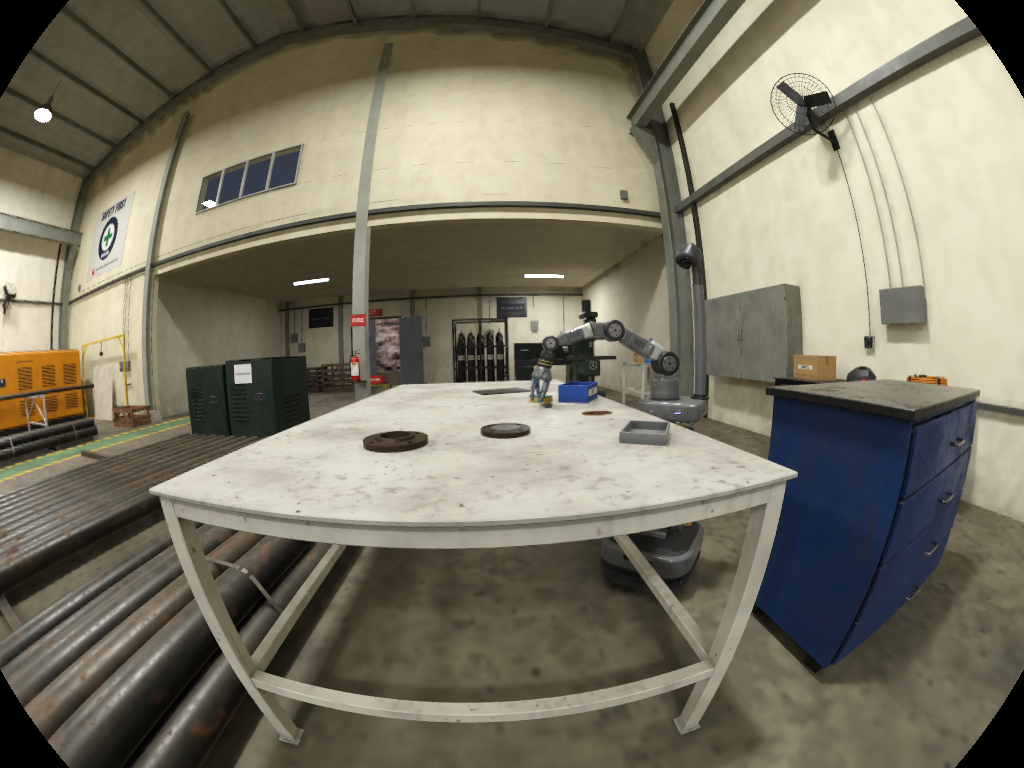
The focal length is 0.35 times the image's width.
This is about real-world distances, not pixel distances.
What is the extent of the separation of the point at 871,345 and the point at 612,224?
4.768 meters

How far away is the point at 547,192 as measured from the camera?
220.50 inches

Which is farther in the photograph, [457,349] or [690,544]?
[457,349]

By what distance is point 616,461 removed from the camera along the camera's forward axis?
0.709m

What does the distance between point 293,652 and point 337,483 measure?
1069 millimetres

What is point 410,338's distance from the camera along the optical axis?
12.142 metres

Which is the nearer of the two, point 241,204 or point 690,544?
point 690,544

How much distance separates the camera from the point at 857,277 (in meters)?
2.205

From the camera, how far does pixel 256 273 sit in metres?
7.298

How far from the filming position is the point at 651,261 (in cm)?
700.7

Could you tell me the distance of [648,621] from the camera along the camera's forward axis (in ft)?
3.851

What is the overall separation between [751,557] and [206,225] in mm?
9212

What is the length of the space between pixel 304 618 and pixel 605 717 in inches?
50.33

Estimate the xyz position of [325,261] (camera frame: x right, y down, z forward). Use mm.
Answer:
(-4533, -2978, 7418)

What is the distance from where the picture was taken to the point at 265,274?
756.1 centimetres

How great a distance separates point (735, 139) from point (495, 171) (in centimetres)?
406.2

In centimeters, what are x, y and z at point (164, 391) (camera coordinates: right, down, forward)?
(-875.7, 18.9, 583.1)

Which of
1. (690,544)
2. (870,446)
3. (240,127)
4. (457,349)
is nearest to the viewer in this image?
(870,446)

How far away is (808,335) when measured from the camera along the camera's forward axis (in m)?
3.035

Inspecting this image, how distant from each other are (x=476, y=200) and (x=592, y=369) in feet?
14.487

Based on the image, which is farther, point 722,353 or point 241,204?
point 241,204

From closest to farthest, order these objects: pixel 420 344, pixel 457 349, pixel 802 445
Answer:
pixel 802 445
pixel 457 349
pixel 420 344

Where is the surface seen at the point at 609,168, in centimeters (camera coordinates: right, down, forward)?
(183.8, -406.3, 563.7)
